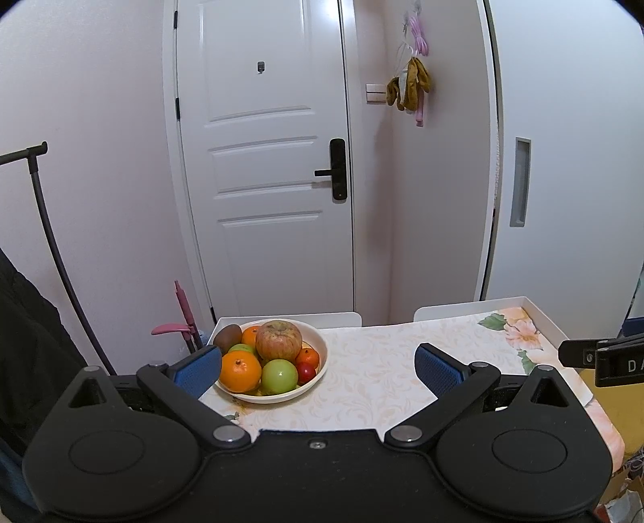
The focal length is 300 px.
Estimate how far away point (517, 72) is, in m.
0.410
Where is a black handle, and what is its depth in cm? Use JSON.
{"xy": [338, 151], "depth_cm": 122.6}
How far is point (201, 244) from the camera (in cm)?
141.1
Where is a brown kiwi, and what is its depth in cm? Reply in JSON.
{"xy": [229, 336], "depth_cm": 46.8}
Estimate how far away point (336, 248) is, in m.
1.436
